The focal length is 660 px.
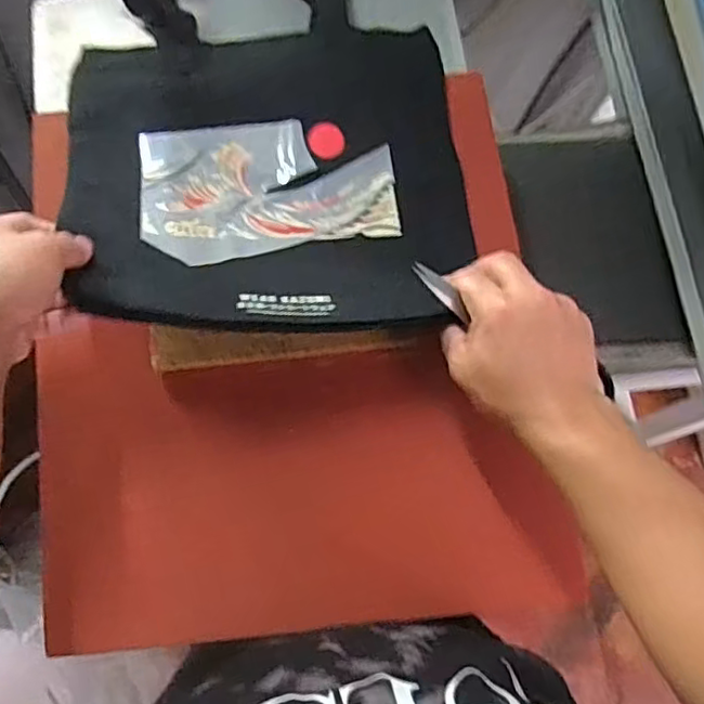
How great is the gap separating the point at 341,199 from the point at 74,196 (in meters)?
0.212

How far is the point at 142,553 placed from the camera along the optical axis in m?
0.477

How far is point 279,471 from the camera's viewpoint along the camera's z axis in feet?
1.744

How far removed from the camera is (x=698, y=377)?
1.988ft

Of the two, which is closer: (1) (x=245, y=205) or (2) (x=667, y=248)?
(1) (x=245, y=205)

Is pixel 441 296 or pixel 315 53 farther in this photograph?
pixel 315 53

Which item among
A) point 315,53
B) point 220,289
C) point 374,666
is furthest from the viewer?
point 315,53

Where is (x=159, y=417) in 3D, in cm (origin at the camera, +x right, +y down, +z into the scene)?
(-15.2, 5.2, 49.7)

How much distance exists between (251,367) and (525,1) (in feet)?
2.961

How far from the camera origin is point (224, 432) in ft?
1.698

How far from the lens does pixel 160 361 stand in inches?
19.74

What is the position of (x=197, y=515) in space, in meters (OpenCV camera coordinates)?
(-0.124, 0.131, 0.505)

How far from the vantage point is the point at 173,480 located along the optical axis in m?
0.498

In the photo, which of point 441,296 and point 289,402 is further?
point 289,402

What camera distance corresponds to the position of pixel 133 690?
0.668 meters

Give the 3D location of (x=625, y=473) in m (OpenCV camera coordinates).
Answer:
(0.156, 0.073, 0.399)

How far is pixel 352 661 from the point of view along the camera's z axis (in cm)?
35.6

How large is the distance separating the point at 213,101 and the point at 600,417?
16.17 inches

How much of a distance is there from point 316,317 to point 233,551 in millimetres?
203

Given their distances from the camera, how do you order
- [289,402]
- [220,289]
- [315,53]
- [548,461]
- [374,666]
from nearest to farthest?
[374,666] → [548,461] → [220,289] → [289,402] → [315,53]

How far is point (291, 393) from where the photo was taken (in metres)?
0.533

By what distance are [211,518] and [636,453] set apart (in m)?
0.306

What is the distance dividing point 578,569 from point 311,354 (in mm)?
255
